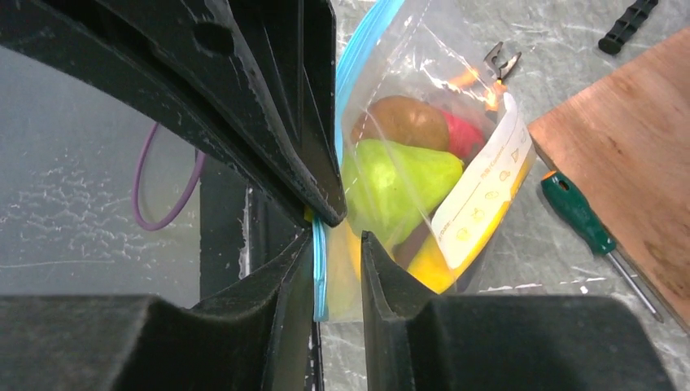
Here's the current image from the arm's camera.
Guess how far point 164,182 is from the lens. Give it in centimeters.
41.0 cm
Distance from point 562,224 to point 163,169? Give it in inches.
17.3 in
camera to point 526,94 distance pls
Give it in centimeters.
38.3 cm
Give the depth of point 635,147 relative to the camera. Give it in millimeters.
341 mm
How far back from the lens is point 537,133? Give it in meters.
0.358 m
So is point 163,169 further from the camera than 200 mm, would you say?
yes
